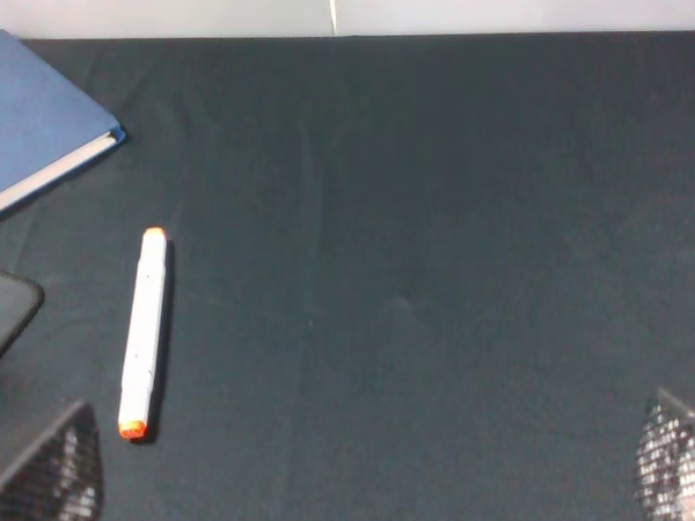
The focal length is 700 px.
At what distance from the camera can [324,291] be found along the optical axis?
45.8 centimetres

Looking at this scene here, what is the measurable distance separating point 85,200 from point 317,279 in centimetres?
20.1

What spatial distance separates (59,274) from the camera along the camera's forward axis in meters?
0.484

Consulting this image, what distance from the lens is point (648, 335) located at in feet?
1.372

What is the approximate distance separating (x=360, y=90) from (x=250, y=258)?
0.205m

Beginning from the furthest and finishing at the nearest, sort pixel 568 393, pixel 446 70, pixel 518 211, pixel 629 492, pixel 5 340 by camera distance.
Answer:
1. pixel 446 70
2. pixel 518 211
3. pixel 5 340
4. pixel 568 393
5. pixel 629 492

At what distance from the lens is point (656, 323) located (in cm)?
42.3

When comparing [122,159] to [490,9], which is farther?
[490,9]

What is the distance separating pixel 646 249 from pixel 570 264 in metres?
0.051

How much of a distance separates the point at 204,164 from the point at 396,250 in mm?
179

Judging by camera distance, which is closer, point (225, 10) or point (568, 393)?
point (568, 393)

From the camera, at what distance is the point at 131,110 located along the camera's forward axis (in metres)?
0.606

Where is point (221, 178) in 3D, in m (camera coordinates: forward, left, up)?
(0.539, 0.097, 0.063)

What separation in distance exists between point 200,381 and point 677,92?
435 mm

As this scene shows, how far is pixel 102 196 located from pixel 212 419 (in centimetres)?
22.4

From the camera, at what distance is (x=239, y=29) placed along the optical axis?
662 mm

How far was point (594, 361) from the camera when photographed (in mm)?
409

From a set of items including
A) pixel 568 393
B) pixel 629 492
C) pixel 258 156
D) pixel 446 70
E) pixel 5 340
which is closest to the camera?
pixel 629 492

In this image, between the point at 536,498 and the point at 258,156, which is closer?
the point at 536,498

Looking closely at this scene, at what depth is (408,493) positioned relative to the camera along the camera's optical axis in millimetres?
364

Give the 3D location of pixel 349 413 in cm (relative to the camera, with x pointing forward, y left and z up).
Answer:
(39.7, -0.1, -8.7)

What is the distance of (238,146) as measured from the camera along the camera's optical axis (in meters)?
0.564

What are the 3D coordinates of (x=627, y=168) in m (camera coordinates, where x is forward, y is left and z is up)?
(0.514, -0.203, 0.067)
